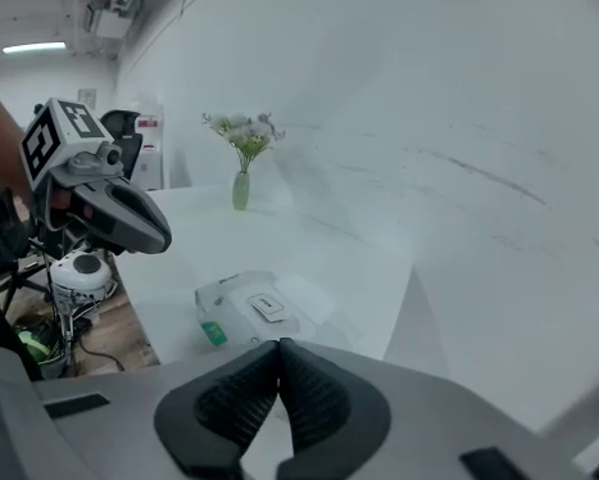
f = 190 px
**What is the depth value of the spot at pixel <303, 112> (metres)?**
0.685 metres

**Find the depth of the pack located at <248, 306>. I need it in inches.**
8.8 inches

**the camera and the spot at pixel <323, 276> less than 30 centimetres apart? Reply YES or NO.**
NO

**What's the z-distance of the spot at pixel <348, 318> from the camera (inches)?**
12.9 inches

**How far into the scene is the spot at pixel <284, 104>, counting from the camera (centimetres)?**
72.0 centimetres

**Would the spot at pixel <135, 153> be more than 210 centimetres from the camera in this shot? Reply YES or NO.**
NO

